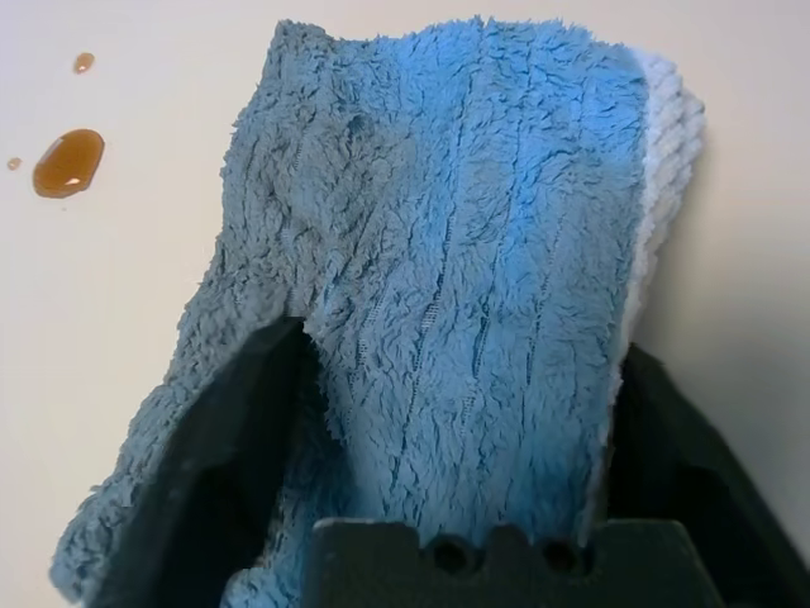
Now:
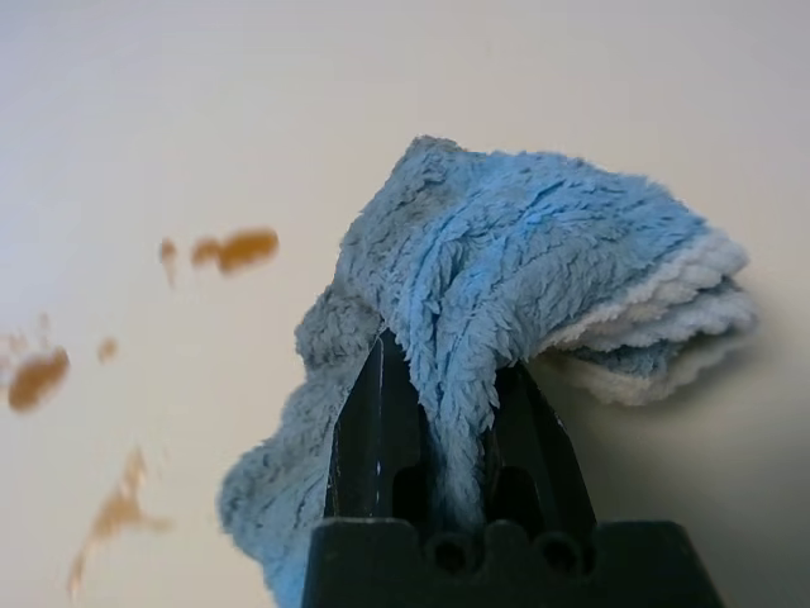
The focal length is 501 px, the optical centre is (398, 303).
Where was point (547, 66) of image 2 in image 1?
out of view
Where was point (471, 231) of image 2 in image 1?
moved
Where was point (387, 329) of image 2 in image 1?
moved
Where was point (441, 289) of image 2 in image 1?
moved
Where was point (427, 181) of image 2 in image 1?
moved
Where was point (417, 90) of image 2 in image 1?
out of view
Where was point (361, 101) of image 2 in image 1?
out of view
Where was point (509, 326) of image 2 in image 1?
moved
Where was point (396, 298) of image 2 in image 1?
moved
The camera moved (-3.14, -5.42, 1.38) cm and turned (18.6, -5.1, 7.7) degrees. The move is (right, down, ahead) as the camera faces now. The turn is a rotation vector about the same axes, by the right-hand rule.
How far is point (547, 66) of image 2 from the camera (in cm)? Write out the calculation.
In image 1: out of view, so can't triangulate
Depth ≈ 23.1 cm
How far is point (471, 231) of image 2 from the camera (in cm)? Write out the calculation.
In image 1: it moved, so can't triangulate
Depth ≈ 10.2 cm
